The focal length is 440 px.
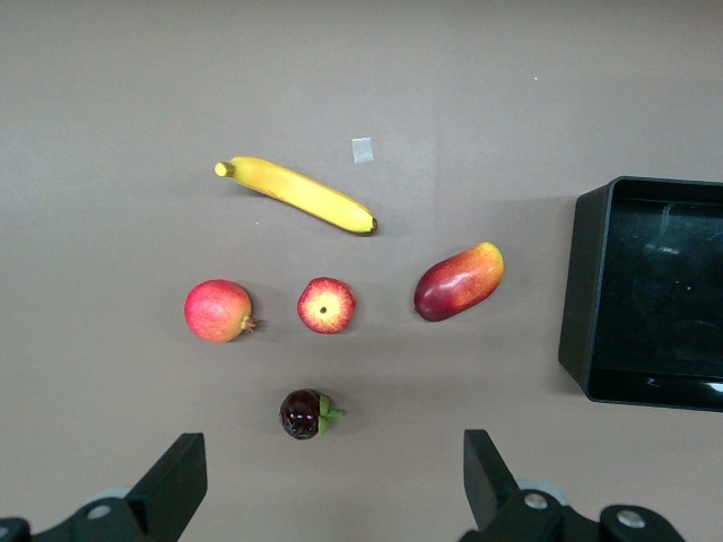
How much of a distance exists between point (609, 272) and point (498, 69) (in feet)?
0.947

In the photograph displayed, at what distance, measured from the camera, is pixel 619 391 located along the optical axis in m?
0.493

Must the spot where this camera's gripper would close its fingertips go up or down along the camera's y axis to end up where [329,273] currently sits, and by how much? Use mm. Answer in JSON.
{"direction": "up", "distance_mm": 65}

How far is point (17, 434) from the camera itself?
1.995ft

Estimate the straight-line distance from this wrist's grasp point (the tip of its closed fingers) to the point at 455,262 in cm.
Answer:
38.0

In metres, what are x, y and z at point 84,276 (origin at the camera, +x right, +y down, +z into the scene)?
(-0.375, 0.000, 0.580)

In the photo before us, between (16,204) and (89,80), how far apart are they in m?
0.191

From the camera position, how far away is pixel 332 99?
54.3 centimetres

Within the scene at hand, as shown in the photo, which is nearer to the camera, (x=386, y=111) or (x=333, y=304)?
(x=333, y=304)

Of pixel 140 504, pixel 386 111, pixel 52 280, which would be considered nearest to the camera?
pixel 140 504

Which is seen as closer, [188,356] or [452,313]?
[452,313]

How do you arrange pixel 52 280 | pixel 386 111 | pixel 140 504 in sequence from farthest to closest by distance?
pixel 52 280 → pixel 386 111 → pixel 140 504

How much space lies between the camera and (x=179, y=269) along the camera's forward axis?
57.4 cm

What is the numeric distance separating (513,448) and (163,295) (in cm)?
50.8

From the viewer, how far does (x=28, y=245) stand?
579 millimetres

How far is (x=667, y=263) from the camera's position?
547mm

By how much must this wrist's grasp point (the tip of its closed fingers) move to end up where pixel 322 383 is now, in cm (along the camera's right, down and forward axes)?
(-4.6, 8.0, 41.7)

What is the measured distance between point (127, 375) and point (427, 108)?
1.739 feet

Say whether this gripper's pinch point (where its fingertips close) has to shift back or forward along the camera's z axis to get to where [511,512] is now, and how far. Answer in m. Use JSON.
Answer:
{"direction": "back", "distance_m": 0.062}

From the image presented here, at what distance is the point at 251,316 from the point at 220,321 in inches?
2.60

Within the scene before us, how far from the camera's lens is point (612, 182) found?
0.441m

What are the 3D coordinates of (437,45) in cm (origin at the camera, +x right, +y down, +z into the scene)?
(8.9, -28.1, 53.1)

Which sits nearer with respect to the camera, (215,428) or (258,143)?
(258,143)

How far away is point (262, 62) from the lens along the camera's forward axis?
0.542 m

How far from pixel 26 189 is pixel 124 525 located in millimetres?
638

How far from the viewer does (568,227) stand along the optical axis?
1.798 ft

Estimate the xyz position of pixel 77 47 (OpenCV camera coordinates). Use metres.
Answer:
(-0.364, -0.289, 0.550)
